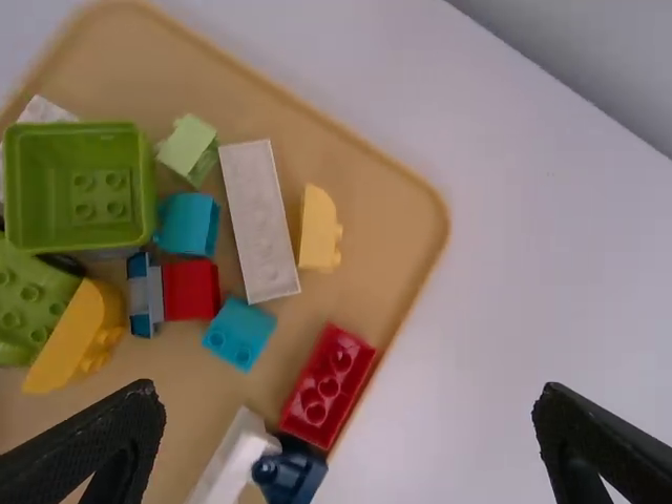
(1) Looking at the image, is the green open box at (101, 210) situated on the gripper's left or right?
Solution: left
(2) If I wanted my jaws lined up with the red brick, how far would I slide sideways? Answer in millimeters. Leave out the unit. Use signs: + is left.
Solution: 8
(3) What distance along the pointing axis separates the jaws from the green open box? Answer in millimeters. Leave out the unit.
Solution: 145
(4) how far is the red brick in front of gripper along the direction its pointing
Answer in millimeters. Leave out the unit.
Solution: 110
